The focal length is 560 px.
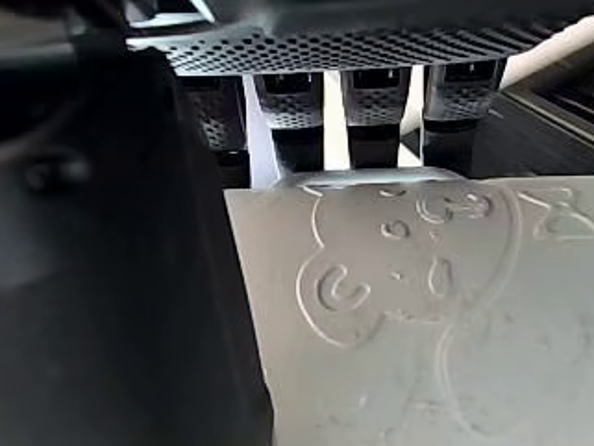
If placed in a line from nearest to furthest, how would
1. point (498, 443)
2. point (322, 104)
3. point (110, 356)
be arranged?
1. point (110, 356)
2. point (498, 443)
3. point (322, 104)

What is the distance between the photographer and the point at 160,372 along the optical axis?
55 mm

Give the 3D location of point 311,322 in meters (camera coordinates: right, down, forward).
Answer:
(0.002, 0.016, 0.088)

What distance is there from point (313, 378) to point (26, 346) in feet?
0.148

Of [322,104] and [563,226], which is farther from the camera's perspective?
[322,104]

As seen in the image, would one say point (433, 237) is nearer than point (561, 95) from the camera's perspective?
Yes

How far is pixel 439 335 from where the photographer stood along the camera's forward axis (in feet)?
0.281

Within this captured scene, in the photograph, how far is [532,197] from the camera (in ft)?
0.327

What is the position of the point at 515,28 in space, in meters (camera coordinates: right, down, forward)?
(0.030, -0.027, 0.076)

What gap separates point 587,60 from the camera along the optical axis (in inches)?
18.89

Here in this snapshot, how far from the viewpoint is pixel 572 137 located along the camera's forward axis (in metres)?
0.412

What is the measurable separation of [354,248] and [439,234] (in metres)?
0.015

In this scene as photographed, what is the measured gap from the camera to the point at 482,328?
8.5 cm

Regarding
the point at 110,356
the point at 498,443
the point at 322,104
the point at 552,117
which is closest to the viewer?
the point at 110,356

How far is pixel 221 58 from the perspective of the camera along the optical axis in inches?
3.51

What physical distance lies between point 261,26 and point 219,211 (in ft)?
0.089

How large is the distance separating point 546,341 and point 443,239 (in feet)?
0.075

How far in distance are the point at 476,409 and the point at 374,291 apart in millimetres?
23

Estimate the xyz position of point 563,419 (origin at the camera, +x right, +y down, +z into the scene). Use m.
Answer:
(0.039, 0.029, 0.081)

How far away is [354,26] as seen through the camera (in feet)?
0.231

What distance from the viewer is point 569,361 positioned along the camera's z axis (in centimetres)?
8.3

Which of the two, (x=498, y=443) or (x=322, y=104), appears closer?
(x=498, y=443)
